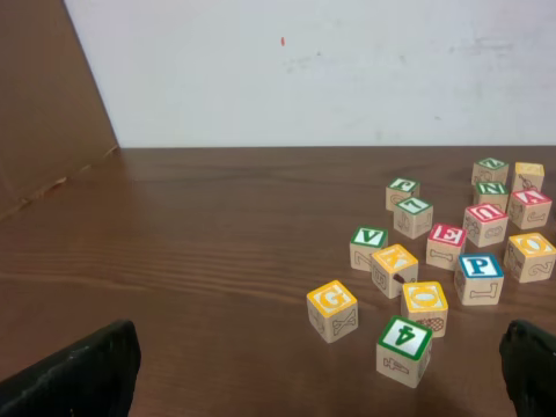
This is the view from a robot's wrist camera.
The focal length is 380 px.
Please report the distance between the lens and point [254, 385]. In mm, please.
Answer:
Maybe 271 millimeters.
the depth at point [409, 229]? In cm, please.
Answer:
Roughly 38.0 centimeters.
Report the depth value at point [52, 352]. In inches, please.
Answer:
That's 13.0 inches.
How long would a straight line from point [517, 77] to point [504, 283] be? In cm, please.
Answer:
I get 33.7 centimeters.
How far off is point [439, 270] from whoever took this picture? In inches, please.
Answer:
Around 13.3 inches.
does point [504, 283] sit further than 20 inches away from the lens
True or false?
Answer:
False
